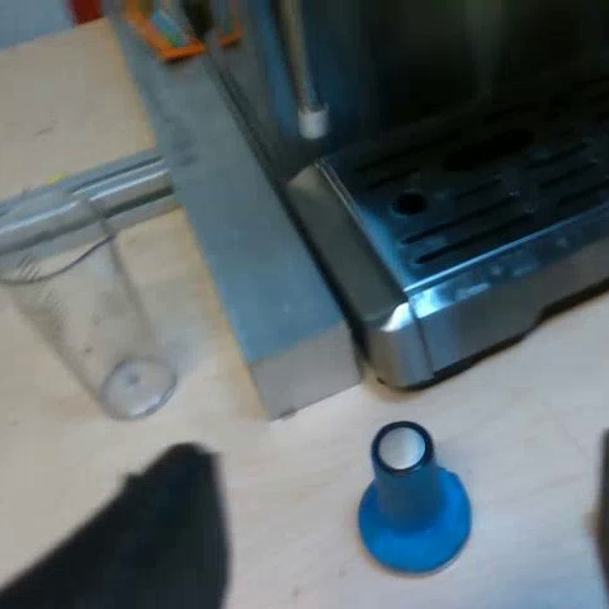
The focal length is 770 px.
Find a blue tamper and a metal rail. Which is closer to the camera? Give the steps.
Blue tamper: pixel (412, 500), depth ≈ 30.4 cm
Metal rail: pixel (114, 184), depth ≈ 48.5 cm
Depths: 30.4 < 48.5
Closer to the camera: blue tamper
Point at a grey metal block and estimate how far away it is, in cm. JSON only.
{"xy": [246, 278], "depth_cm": 38.8}
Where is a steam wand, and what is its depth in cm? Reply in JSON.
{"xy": [300, 78], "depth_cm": 38.9}
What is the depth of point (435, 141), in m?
0.43
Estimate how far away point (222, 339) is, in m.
0.43
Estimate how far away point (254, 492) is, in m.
0.37
